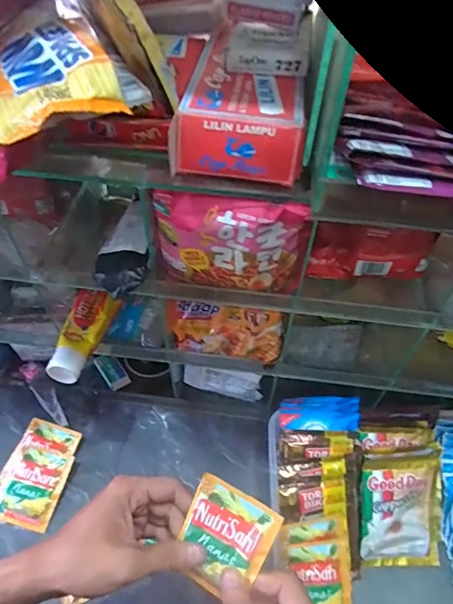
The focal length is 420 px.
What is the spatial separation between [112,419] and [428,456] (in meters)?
0.41

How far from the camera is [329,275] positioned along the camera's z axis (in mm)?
415

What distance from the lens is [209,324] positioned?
18.37 inches

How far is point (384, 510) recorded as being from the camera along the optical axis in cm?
47.0

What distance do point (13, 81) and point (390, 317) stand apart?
35.3 centimetres

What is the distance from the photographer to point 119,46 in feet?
0.90

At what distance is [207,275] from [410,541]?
39.4 centimetres

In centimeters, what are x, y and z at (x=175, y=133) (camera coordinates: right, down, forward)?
(-3.5, -11.6, 28.8)

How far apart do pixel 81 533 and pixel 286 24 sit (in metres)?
0.44

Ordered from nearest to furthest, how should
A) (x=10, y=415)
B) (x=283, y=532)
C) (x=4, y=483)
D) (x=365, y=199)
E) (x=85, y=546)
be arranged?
(x=365, y=199)
(x=85, y=546)
(x=283, y=532)
(x=4, y=483)
(x=10, y=415)

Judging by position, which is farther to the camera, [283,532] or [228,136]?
[283,532]

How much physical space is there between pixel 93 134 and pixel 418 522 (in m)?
0.53

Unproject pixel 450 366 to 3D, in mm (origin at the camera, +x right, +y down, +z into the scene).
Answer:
(330, 94, 616)

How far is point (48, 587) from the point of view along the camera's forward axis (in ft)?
1.04

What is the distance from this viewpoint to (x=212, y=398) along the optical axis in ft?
1.99

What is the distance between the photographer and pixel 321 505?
0.46m

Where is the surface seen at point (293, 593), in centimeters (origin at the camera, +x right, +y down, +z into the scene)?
(5.2, 22.5, 32.3)

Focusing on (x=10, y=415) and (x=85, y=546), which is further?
(x=10, y=415)

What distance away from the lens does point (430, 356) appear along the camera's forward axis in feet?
2.08

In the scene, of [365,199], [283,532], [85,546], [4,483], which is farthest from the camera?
[4,483]

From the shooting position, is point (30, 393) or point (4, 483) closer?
point (4, 483)

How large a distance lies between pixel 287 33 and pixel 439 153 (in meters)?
0.17

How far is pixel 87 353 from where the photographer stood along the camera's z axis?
0.46 m
